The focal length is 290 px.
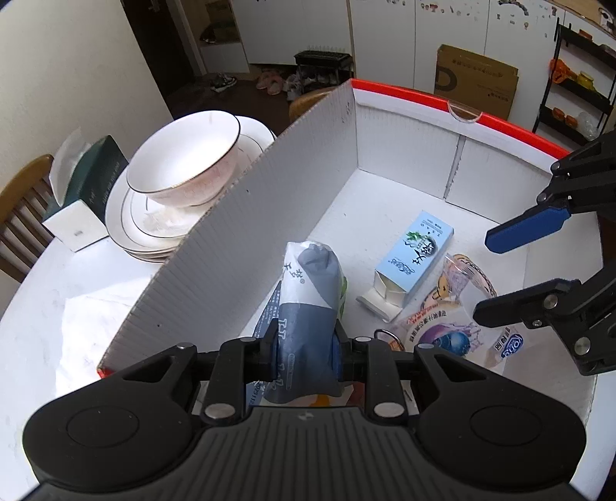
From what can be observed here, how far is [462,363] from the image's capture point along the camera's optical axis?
0.262ft

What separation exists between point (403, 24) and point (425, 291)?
5.549 feet

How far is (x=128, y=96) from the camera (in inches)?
32.50

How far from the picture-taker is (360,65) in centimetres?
155.6

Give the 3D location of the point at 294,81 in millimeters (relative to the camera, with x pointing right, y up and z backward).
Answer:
(-77, 1282, -1838)

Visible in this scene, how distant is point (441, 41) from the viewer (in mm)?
1115

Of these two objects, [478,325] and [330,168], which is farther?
[330,168]

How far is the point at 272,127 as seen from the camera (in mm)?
1714

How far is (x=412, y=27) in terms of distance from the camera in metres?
1.14

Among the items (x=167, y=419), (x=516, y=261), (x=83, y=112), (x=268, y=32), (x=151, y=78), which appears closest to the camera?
(x=167, y=419)

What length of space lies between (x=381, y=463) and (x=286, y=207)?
0.19m

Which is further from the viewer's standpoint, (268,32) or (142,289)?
(268,32)

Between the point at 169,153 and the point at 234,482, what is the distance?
0.943 feet

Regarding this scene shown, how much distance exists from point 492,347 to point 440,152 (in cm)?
17.0

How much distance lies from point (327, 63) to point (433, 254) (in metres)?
1.84

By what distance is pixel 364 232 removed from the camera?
0.26 meters

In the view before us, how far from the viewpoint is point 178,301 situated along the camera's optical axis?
0.488ft

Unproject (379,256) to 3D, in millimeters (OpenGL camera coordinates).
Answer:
(64, 0, -242)

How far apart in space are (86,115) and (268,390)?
1126 millimetres

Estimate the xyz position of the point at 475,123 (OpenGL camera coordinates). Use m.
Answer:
(0.132, 0.103, -0.178)

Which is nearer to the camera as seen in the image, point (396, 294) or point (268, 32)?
point (396, 294)

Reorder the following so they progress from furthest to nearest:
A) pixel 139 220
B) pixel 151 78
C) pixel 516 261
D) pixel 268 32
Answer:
pixel 268 32
pixel 151 78
pixel 139 220
pixel 516 261

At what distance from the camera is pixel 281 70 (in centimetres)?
200.6
